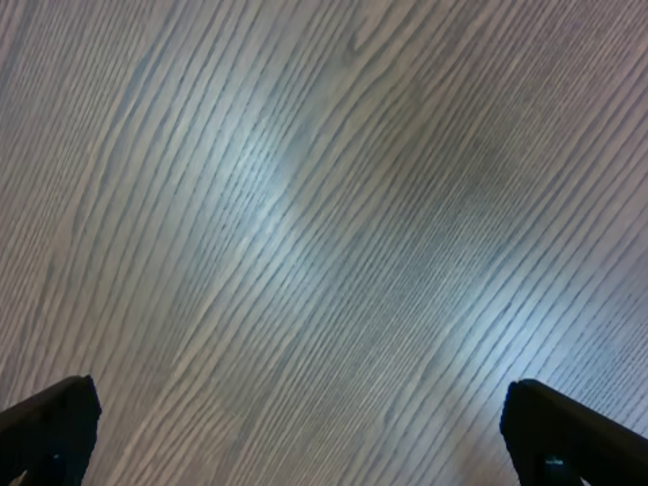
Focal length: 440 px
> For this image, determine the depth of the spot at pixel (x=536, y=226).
I'd say 31.7 centimetres.
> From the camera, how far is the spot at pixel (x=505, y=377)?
Approximately 34.1 centimetres.
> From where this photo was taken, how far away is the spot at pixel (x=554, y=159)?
30.7 centimetres.
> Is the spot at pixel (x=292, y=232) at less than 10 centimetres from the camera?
no
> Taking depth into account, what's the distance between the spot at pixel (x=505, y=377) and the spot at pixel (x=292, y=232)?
Close to 19.7 centimetres.
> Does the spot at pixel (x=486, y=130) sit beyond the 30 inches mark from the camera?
no
